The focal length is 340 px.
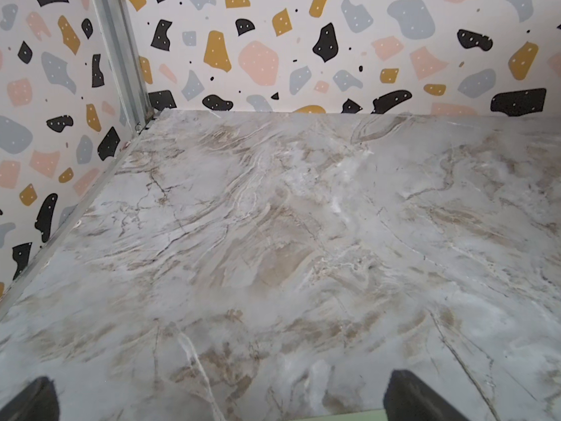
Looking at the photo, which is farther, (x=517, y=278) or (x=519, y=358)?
(x=517, y=278)

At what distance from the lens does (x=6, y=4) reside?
0.960 feet

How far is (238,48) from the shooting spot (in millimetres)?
469

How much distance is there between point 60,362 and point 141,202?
16.6 centimetres

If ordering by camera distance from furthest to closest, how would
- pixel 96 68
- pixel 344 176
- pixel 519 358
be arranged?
1. pixel 96 68
2. pixel 344 176
3. pixel 519 358

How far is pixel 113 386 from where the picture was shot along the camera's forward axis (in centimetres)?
21.1

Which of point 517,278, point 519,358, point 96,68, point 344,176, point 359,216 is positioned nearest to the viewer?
point 519,358

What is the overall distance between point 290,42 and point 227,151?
17.0 centimetres

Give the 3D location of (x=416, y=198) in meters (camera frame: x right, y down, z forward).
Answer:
(0.127, -0.011, 0.353)

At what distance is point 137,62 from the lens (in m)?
0.485

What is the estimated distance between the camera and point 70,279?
27.1cm

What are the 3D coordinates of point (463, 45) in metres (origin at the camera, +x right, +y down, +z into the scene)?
(0.216, -0.188, 0.454)

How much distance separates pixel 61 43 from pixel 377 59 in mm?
401

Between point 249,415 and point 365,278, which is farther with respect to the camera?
point 365,278

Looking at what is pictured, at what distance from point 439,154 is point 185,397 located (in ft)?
1.143

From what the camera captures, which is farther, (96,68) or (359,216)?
(96,68)

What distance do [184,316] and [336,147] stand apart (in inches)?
10.41

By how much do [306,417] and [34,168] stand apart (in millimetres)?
359

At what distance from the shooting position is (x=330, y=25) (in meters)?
0.446

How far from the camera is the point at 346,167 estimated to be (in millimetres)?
393

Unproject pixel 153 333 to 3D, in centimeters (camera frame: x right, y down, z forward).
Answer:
(-9.5, 8.5, 24.0)

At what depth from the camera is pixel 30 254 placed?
345 mm

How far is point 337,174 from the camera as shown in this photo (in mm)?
382
